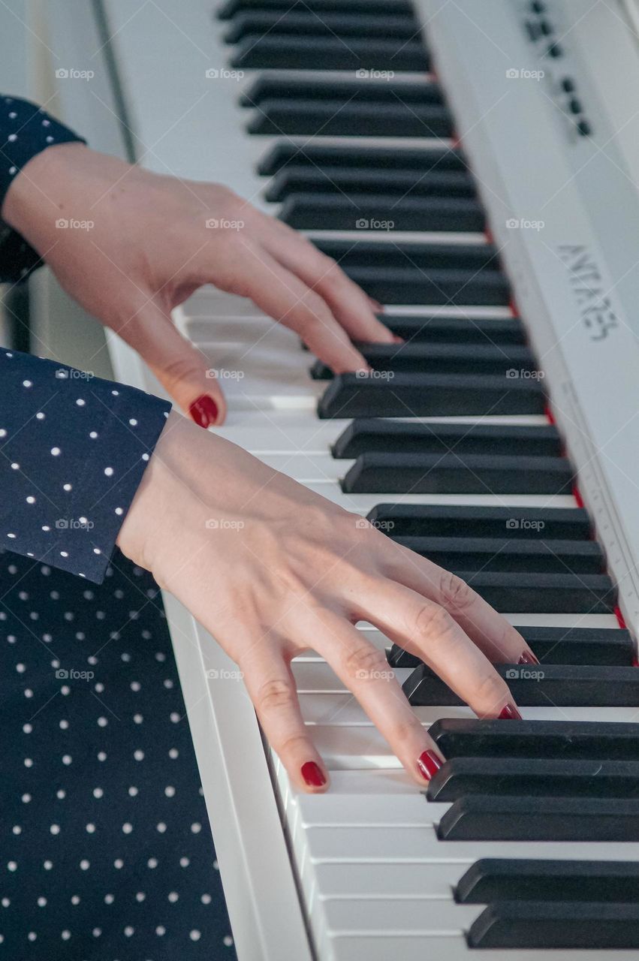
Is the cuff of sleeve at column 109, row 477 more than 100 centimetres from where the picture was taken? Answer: no
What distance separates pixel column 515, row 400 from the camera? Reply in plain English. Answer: Roughly 75.3 centimetres.
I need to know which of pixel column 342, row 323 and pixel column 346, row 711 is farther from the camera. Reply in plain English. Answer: Pixel column 342, row 323 is further.
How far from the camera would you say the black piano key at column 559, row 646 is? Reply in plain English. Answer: Depth: 66.3 centimetres.
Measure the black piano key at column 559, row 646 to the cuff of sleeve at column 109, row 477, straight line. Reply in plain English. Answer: approx 18.4 centimetres
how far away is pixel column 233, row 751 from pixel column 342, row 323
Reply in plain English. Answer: 22.7 centimetres or so.
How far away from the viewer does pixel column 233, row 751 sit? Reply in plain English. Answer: The depth is 62.9 centimetres.
